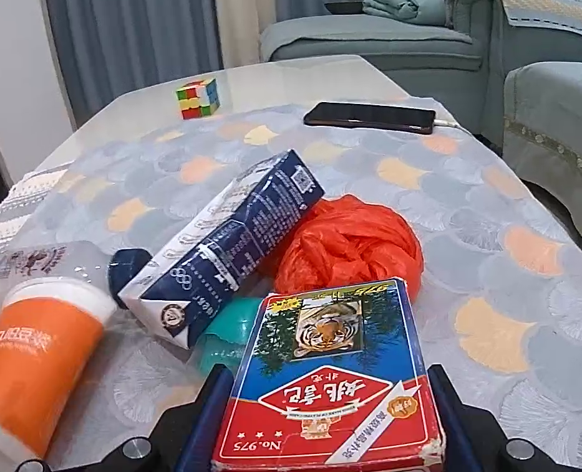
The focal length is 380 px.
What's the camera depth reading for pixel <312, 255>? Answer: roughly 194 mm
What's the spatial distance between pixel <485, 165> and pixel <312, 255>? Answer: roughly 259 mm
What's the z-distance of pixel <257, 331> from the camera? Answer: roughly 136 mm
